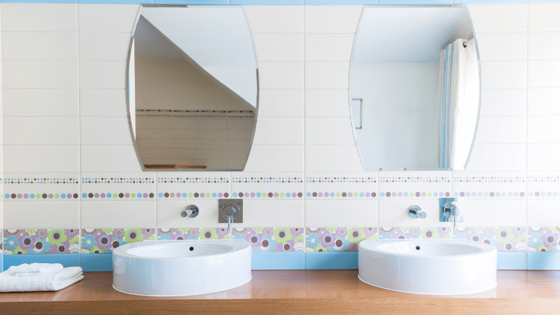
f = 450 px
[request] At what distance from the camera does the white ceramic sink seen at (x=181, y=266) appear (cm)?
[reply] 129.9
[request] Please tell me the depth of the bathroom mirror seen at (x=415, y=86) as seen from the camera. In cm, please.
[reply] 163.1
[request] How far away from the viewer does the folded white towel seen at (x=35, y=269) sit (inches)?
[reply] 54.3
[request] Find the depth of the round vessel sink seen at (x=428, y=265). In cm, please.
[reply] 131.3
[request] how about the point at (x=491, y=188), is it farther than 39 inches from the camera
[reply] Yep
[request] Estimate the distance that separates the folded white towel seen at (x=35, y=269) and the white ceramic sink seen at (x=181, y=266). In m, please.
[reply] 0.478
